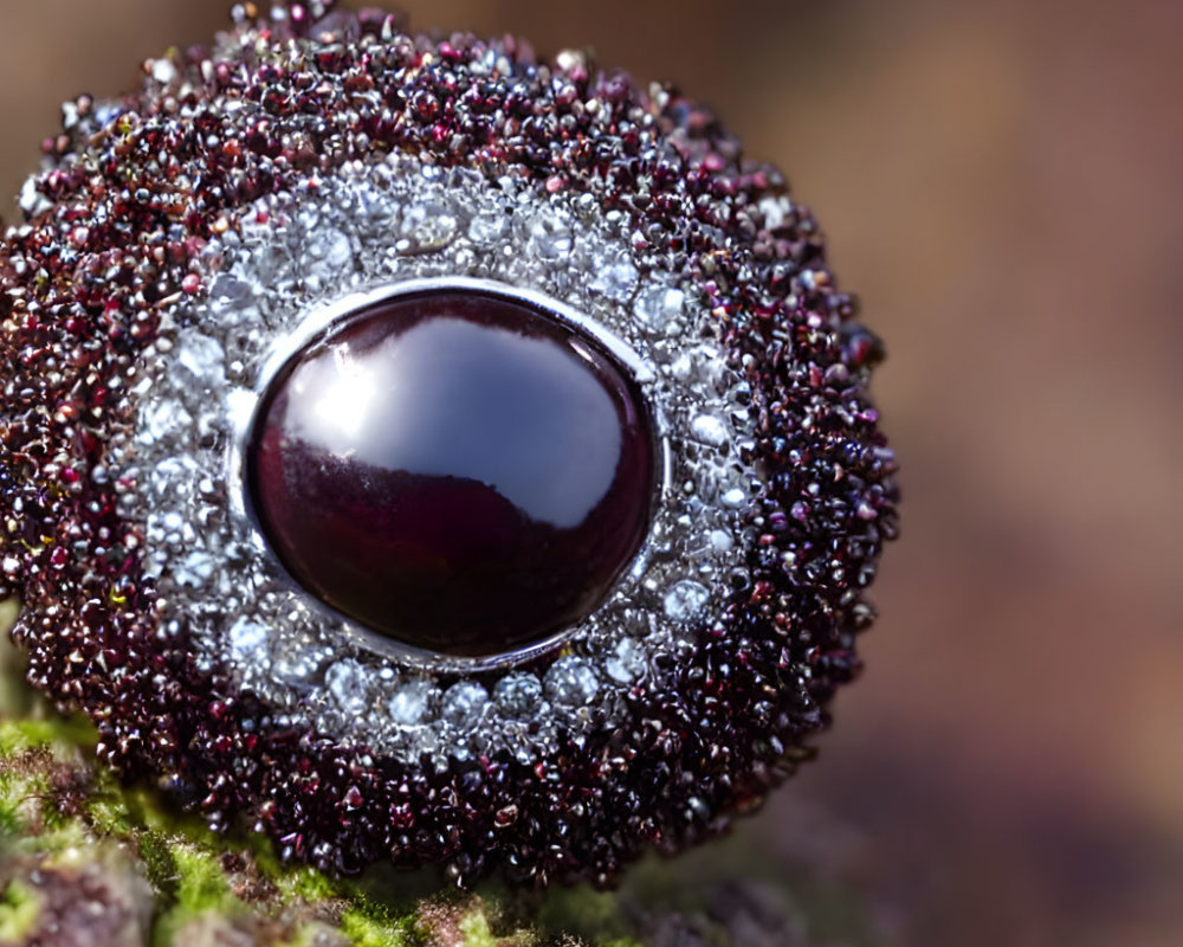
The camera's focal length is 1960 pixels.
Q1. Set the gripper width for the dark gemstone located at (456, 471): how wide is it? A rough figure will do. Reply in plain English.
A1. Looks like 1cm.

